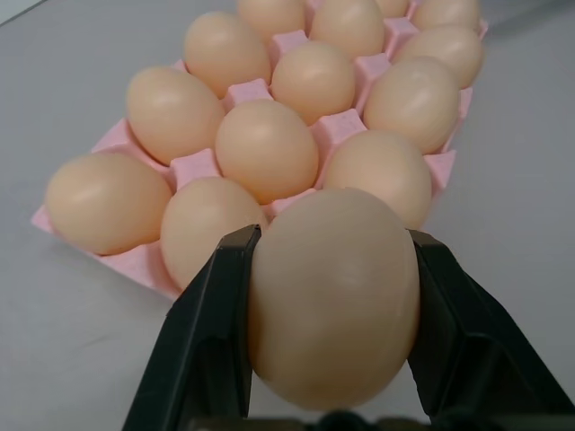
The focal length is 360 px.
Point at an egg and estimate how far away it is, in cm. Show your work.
Pixel: (106, 199)
Edge pixels: (91, 251), (120, 154)
Span in the image = √((120 - 91)² + (251 - 154)²) = 101 px
Physical span ≈ 3.6 cm
Distance from the camera = focal length · physical span / span in the image = 360 · 3.6 / 101 = 12.8 cm
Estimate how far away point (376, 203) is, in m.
0.083
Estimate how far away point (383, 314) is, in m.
0.066
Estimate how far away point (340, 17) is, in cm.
17.3
